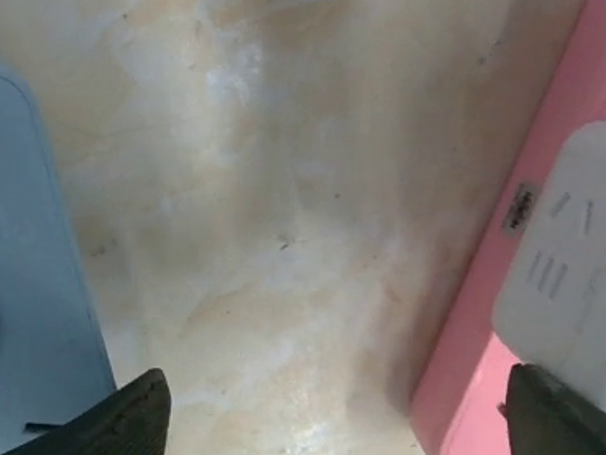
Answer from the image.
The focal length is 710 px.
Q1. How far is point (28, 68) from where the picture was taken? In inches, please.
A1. about 5.6 in

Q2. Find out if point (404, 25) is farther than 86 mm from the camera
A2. yes

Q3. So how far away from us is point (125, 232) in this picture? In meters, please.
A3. about 0.160 m

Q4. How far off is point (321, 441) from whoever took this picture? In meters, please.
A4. about 0.207 m

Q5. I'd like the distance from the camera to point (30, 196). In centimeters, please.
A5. about 12.2 cm

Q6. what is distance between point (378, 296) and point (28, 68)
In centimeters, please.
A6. about 10.5 cm

